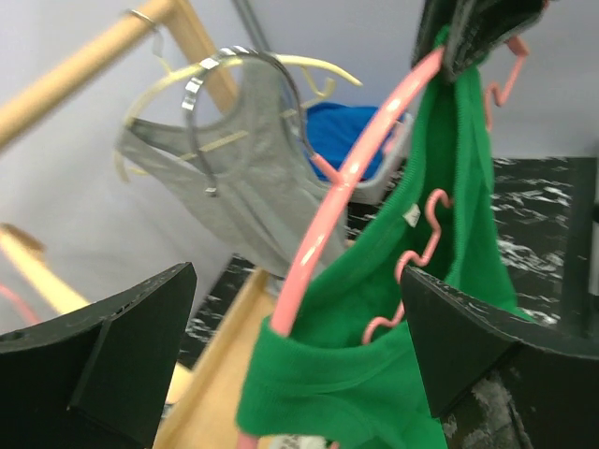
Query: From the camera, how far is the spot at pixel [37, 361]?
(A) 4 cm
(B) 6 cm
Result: (B)
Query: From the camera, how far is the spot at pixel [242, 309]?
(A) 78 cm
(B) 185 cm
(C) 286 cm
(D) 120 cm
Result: (A)
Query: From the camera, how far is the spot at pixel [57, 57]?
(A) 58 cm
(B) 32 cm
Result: (A)
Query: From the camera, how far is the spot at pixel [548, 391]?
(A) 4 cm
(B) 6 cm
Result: (B)
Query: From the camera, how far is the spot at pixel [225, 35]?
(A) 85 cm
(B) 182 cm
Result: (A)
